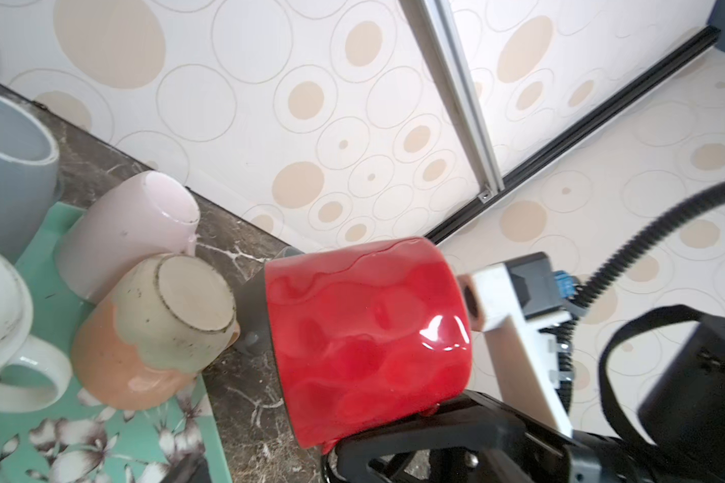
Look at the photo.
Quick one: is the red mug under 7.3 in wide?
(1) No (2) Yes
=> (2) Yes
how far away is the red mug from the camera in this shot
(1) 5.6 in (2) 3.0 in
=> (1) 5.6 in
